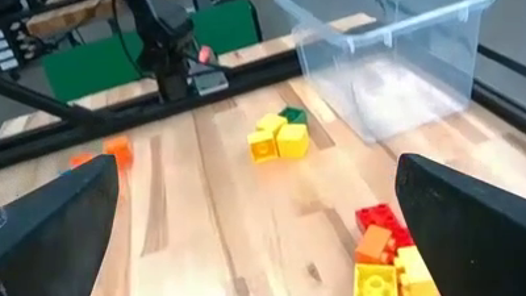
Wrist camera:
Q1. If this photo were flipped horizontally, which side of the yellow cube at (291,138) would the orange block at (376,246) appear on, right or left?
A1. left

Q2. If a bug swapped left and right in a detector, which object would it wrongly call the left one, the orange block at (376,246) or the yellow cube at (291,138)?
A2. the orange block

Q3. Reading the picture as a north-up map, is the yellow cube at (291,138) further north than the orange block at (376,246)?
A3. yes

